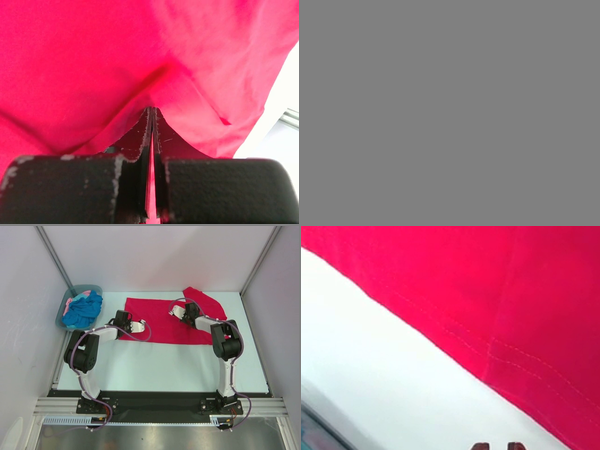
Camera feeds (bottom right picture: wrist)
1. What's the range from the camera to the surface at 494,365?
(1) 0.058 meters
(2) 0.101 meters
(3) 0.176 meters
3
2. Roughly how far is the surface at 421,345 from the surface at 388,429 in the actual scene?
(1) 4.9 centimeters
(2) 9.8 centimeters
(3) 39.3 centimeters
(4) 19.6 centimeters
2
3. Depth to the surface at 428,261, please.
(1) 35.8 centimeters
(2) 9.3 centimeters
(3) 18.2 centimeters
3
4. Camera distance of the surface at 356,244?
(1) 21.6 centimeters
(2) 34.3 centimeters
1
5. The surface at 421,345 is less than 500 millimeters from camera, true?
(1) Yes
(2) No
1
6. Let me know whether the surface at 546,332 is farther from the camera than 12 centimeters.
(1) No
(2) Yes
2
